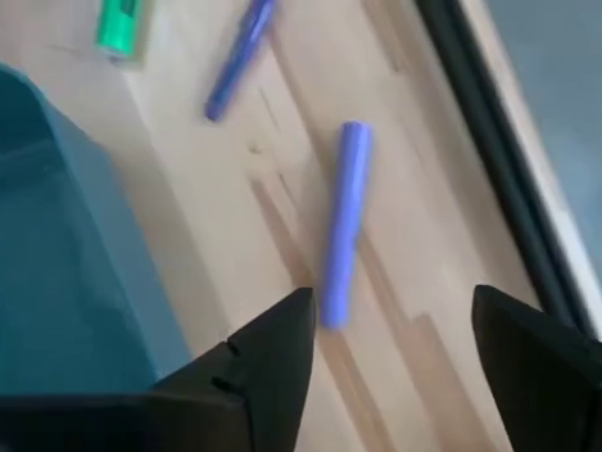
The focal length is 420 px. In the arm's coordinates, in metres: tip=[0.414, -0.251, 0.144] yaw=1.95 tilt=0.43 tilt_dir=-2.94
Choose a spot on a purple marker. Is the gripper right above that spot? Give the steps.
Purple marker: pixel (342, 220)
Going straight down, the gripper lands at: (358, 277)
Gap right in the image ≈ -0.011 m
Gap up in the image ≈ 0.035 m
Image right, in the arm's axes = (cos(yaw), sin(yaw)) = (cos(1.95), sin(1.95)) = (-0.370, 0.929)
Image up, in the arm's axes = (-sin(yaw), cos(yaw)) = (-0.929, -0.370)
Move = gap right × image right + gap up × image up = -0.011 × (-0.370, 0.929) + 0.035 × (-0.929, -0.370) = (-0.028, -0.023) m
Goal = tip + move = (0.414, -0.251) + (-0.028, -0.023) = (0.386, -0.274) m
Length of the move = √((-0.028)² + (-0.023)²) = 0.036 m
Lined up (within 0.02 m)? 0.036 ≥ 0.02, so no
